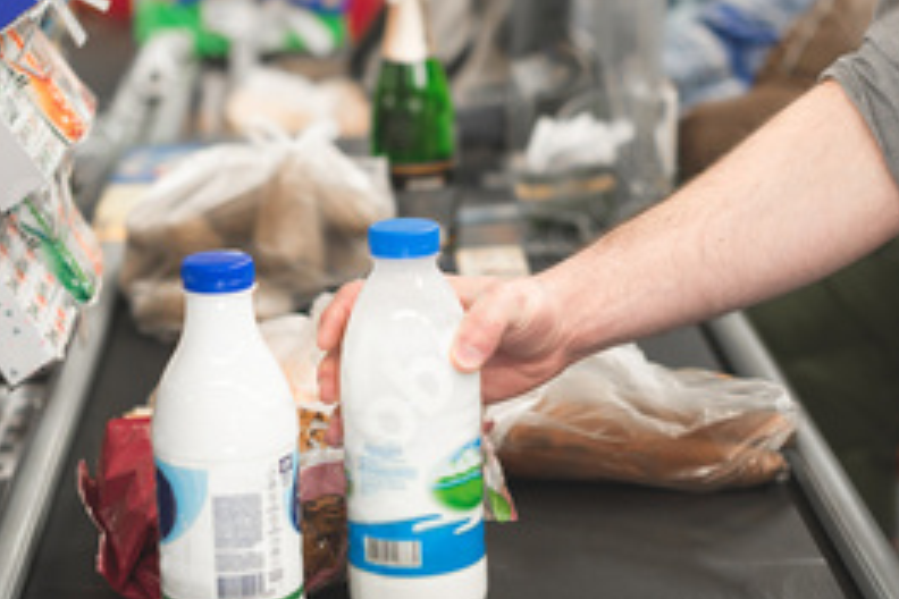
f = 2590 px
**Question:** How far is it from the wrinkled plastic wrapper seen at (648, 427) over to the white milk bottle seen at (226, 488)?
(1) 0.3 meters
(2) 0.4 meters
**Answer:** (2)

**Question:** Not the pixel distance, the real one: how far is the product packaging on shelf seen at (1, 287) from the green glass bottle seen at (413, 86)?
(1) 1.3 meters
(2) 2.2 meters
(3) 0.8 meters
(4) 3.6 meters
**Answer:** (3)

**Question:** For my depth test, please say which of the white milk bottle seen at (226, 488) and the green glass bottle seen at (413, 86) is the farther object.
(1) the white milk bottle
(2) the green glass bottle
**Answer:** (2)

